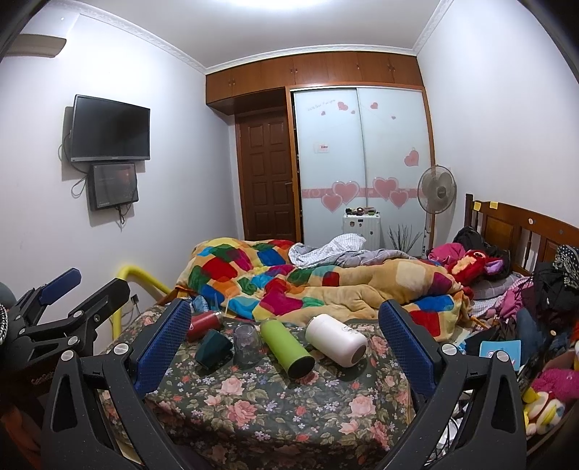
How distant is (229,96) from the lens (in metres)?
2.166

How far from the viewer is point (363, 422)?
278 millimetres

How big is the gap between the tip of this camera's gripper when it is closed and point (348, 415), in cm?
35.5

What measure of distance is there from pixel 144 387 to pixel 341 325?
17.66 inches

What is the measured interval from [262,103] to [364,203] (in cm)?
177.8

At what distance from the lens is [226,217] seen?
2.909m

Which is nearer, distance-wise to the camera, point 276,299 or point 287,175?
point 276,299

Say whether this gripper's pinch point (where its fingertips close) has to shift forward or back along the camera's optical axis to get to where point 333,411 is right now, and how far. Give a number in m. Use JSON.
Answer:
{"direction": "forward", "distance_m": 0.187}

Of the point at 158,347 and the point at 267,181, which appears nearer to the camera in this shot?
the point at 158,347

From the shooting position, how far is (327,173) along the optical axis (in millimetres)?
2215

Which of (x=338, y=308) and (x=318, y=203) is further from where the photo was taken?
(x=318, y=203)

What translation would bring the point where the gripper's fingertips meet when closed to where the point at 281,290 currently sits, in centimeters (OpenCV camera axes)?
(-0.4, 17.4, 76.6)

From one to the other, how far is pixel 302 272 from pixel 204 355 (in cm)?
69.5

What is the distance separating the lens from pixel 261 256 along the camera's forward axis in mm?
1273

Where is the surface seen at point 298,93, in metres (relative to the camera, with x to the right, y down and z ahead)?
(0.167, -1.568, 2.046)

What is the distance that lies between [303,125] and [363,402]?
7.732 feet

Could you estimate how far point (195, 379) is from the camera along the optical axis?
0.412m

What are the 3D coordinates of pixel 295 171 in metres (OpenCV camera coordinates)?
(0.135, -0.701, 2.252)

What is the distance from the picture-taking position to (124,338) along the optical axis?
22.93 inches

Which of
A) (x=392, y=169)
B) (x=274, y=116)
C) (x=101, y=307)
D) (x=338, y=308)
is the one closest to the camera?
(x=101, y=307)

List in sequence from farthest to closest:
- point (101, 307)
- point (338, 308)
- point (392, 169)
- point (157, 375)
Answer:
point (392, 169), point (338, 308), point (101, 307), point (157, 375)

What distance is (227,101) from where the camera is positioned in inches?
90.40

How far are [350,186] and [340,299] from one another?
1.630m

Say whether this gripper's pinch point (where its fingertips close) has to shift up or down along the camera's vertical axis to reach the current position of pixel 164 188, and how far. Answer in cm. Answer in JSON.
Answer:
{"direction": "up", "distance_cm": 47.8}

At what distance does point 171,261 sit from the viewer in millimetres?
1821

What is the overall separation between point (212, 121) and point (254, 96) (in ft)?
2.031

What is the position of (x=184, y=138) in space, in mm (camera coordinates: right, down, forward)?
(-987, -1009, 1931)
